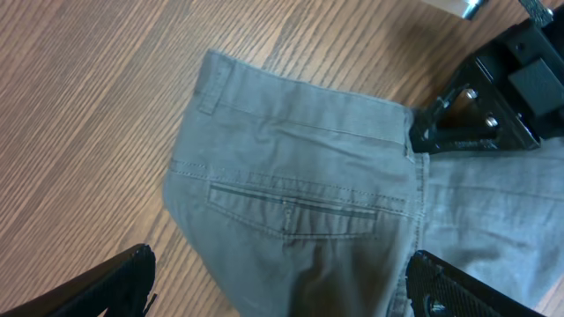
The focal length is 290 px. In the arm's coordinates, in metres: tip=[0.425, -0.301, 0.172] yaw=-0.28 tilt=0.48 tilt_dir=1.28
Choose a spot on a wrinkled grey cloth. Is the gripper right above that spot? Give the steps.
Wrinkled grey cloth: at (308, 202)
Where the gripper would land: (281, 199)
Gap right in the image ≈ 0.026 m
Gap up in the image ≈ -0.003 m
Image right, in the arm's axes = (cos(yaw), sin(yaw)) = (cos(-0.28), sin(-0.28)) = (0.961, -0.276)
Image up, in the arm's axes = (-sin(yaw), cos(yaw)) = (0.276, 0.961)
Move = gap right × image right + gap up × image up = 0.026 × (0.961, -0.276) + (-0.003) × (0.276, 0.961) = (0.024, -0.010) m
New position = tip + move = (0.425, -0.301) + (0.024, -0.010) = (0.449, -0.311) m
Length of the move = √(0.024² + (-0.010)²) = 0.026 m
Lined up (within 0.02 m)? 0.026 ≥ 0.02, so no
